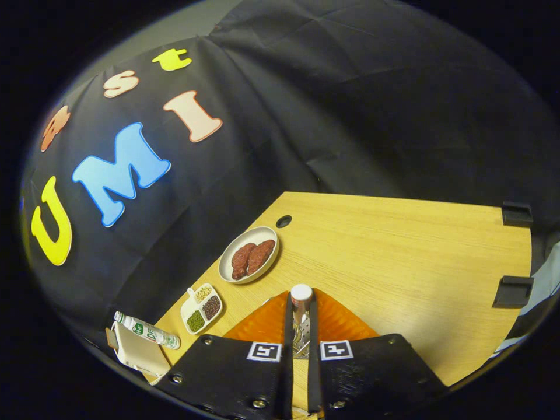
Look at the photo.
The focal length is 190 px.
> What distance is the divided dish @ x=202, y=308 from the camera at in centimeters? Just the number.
39.2
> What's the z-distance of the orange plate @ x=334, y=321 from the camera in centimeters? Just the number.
8.8
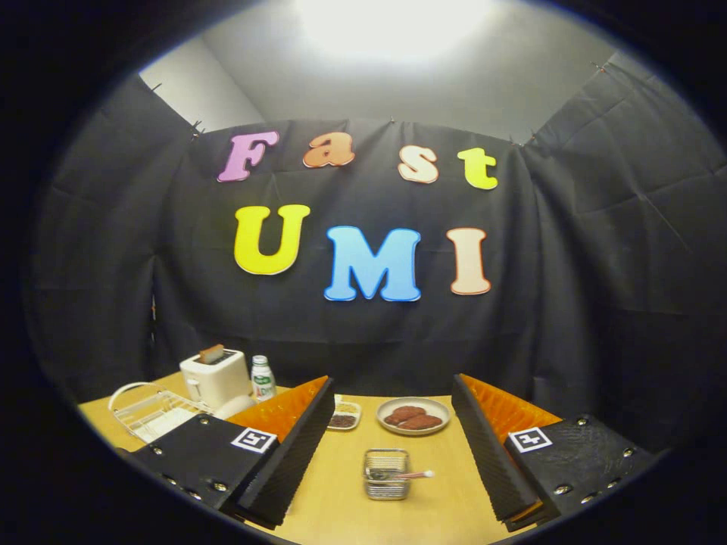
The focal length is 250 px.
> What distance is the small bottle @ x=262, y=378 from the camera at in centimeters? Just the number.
51.8
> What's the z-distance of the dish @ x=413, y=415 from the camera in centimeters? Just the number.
50.5
